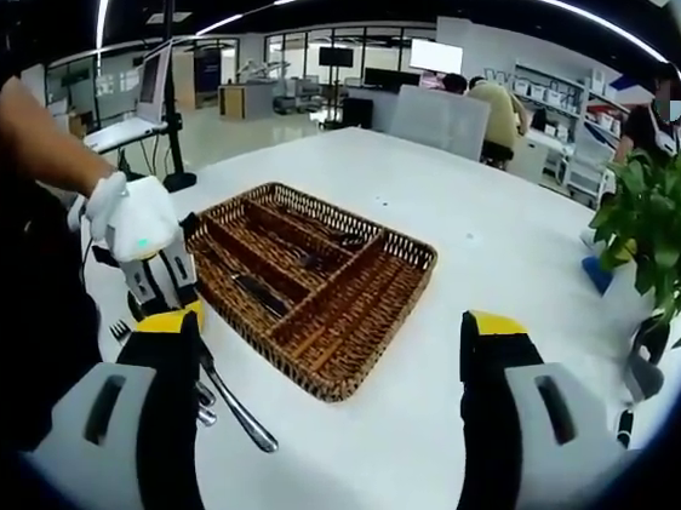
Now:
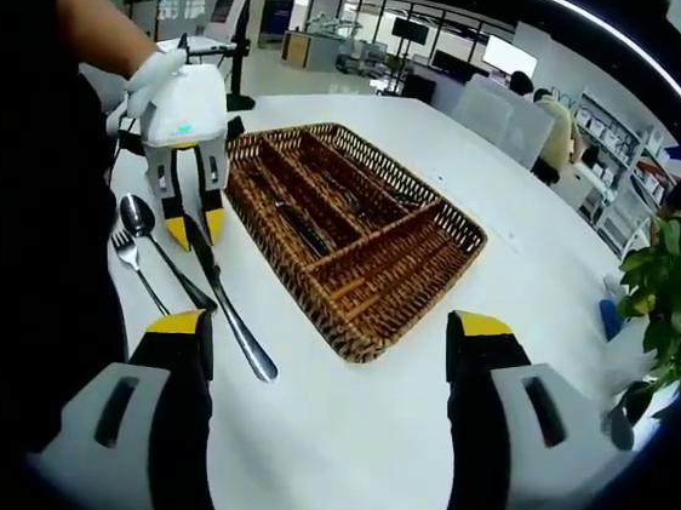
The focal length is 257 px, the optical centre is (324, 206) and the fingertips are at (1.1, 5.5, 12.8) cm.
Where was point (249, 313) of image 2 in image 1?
[243, 391]
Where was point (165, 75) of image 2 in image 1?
[113, 198]
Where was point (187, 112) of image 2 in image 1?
[140, 226]
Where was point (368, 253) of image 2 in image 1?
[325, 302]
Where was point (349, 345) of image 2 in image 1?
[321, 390]
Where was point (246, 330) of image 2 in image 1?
[244, 409]
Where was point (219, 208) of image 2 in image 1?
[197, 300]
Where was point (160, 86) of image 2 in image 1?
[112, 209]
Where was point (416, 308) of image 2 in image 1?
[380, 339]
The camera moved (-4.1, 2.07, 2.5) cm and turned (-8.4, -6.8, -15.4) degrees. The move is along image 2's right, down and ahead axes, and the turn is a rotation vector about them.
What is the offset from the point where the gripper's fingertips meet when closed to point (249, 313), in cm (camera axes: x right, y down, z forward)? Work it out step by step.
In image 1: (243, 391)
Lens distortion: too large to triangulate
Estimated depth ≈ 22.5 cm
Right of the camera ≈ -7.2 cm
Down from the camera ≈ 10.3 cm
From the fingertips = (right, down, depth) − fingertips = (-7.2, 10.3, 22.5) − (1.1, 5.5, 12.8) = (-8.3, 4.8, 9.7) cm
Would closing now pinch that exact spot? no
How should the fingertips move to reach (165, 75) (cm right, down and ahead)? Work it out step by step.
In image 1: (113, 198)
Lens distortion: too large to triangulate
Estimated depth ≈ 13.5 cm
Right of the camera ≈ -10.9 cm
Down from the camera ≈ -9.0 cm
From the fingertips = (right, down, depth) − fingertips = (-10.9, -9.0, 13.5) − (1.1, 5.5, 12.8) = (-12.0, -14.5, 0.7) cm
Would closing now pinch that exact spot? no
